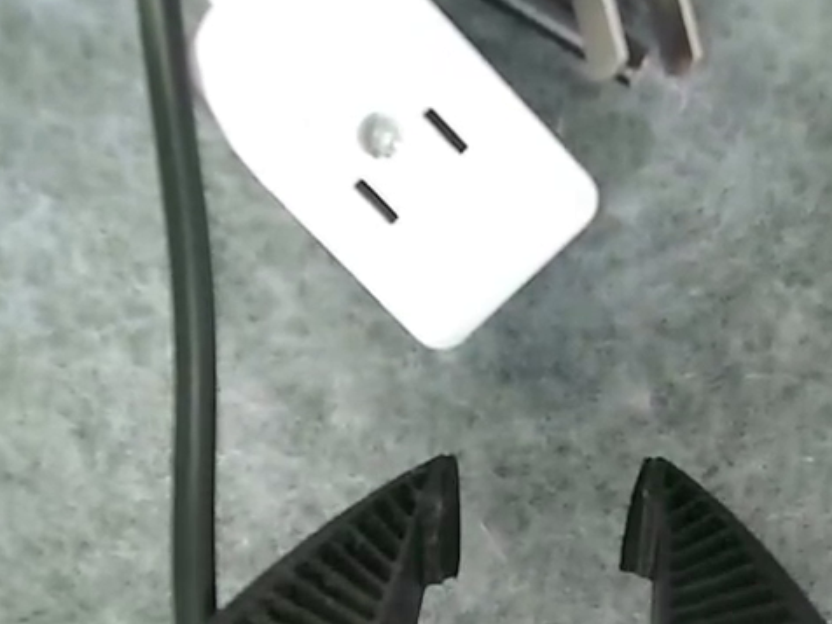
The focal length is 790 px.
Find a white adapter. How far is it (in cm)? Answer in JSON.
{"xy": [359, 105], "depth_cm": 9.6}
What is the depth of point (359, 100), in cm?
9.6
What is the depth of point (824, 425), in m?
0.132
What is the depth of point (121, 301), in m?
0.120
